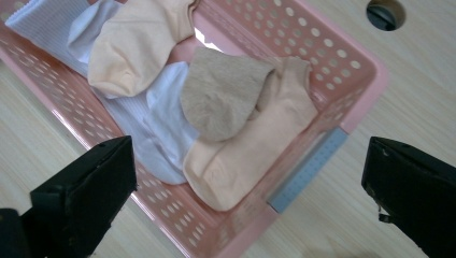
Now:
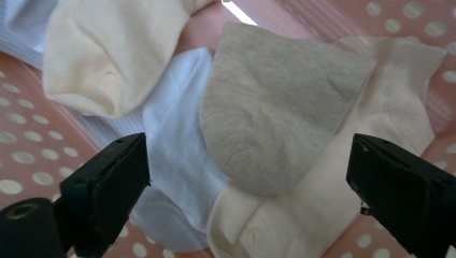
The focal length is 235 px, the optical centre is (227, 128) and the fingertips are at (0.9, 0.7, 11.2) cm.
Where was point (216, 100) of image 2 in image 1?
[190, 89]
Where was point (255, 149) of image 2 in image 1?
[211, 113]
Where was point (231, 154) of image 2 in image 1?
[198, 116]
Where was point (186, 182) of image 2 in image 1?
[171, 133]
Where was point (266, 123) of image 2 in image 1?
[218, 101]
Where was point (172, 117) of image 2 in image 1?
[164, 96]
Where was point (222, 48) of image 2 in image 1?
[194, 61]
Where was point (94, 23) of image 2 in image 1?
[121, 44]
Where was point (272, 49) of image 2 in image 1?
[221, 61]
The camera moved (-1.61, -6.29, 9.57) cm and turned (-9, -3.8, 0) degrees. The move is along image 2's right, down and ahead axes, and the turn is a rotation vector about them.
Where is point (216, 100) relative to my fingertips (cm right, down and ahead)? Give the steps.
Match in image 1: (190, 89)
Lens distortion: small
Without the rotation = (190, 89) rotated by (9, 3.8, 0) degrees = (205, 50)
Disparity in y = 50 − 100 = -50 px
Pixels from centre = 50 − 128 = -78 px
Depth = (focal length × move down − pixels from centre × move ahead) ÷ disparity = (235 × (-6.29) − (-78) × 9.57) ÷ (-50) = (-1478.15 − (-746.46)) ÷ (-50) = -731.69 ÷ (-50) = 14.6 cm
Right of the camera = (x − centre x) × depth ÷ focal length = (216 − 227) × 14.6 ÷ 235 = -0.7 cm
Down from the camera = (y − centre y) × depth ÷ focal length = (100 − 128) × 14.6 ÷ 235 = -1.7 cm
From the fingertips = (right, down, depth) − fingertips = (-0.7, -1.7, 14.6) − (0.9, 0.7, 11.2) = (-1.6, -2.4, 3.4) cm
Between the fingers? no
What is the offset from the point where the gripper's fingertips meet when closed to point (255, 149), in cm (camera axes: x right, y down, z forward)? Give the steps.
Match in image 1: (211, 113)
Lens distortion: small
Without the rotation = (211, 113) rotated by (9, 3.8, 0) degrees = (226, 75)
Disparity in y = 75 − 149 = -74 px
Pixels from centre = 75 − 128 = -53 px
Depth = (focal length × move down − pixels from centre × move ahead) ÷ disparity = (235 × (-6.29) − (-53) × 9.57) ÷ (-74) = (-1478.15 − (-507.21)) ÷ (-74) = -970.94 ÷ (-74) = 13.1 cm
Right of the camera = (x − centre x) × depth ÷ focal length = (255 − 227) × 13.1 ÷ 235 = 1.6 cm
Down from the camera = (y − centre y) × depth ÷ focal length = (149 − 128) × 13.1 ÷ 235 = 1.2 cm
From the fingertips = (right, down, depth) − fingertips = (1.6, 1.2, 13.1) − (0.9, 0.7, 11.2) = (0.7, 0.5, 1.9) cm
Between the fingers? no
